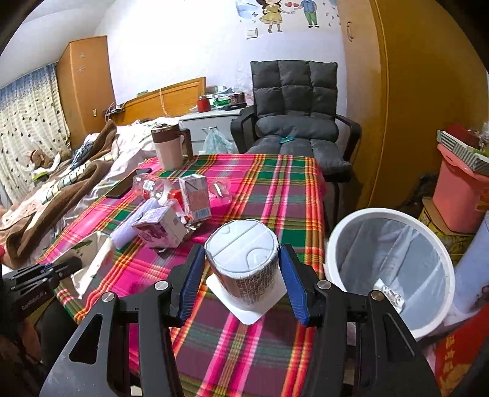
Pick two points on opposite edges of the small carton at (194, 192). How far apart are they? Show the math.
Physical size ≈ 7.8 cm
Opposite edges: (191, 174), (200, 221)
Size in pixels = √((200 − 191)² + (221 − 174)²) = 48 px
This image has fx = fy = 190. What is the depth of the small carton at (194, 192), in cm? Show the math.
Depth = focal length × physical size ÷ size in pixels = 190 × 7.8 ÷ 48 = 30.9 cm
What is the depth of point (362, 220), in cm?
27.8
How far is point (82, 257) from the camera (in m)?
0.165
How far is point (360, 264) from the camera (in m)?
0.308
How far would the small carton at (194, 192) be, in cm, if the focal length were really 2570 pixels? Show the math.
Depth = focal length × physical size ÷ size in pixels = 2570 × 7.8 ÷ 48 = 417.6 cm
